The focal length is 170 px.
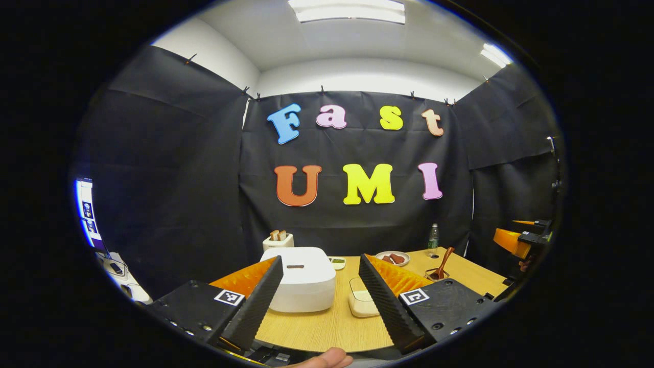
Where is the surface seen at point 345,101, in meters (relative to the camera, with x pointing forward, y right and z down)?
(1.063, 0.142, -0.715)

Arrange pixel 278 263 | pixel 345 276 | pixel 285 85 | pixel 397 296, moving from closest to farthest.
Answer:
pixel 397 296 < pixel 278 263 < pixel 345 276 < pixel 285 85

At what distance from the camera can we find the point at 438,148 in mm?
916

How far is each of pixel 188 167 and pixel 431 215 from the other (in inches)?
60.41

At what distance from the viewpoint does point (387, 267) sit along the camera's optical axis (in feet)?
0.363

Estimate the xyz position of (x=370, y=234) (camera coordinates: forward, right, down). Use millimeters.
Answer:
(967, 279, 349)

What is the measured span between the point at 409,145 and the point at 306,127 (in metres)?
0.723

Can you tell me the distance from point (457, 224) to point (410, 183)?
0.490 m

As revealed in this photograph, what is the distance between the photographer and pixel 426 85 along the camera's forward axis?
1002 millimetres

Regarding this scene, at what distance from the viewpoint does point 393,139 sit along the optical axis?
1.007 meters

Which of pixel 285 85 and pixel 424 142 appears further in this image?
pixel 285 85

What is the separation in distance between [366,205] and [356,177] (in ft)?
0.687

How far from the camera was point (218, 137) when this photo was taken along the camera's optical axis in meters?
0.836

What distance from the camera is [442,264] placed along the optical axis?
0.381 meters

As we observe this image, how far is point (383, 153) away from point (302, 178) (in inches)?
22.22

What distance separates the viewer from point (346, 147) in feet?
3.396

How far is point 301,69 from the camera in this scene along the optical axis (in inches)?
54.89

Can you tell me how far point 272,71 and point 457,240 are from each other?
8.812 feet

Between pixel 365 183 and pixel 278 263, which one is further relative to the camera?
pixel 365 183

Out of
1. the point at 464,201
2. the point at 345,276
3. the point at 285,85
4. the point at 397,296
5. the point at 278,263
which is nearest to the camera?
the point at 397,296

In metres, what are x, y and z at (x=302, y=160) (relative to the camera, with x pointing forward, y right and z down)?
(1.046, -0.153, -0.191)

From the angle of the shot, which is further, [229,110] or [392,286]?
[229,110]

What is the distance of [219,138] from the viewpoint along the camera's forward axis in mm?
847
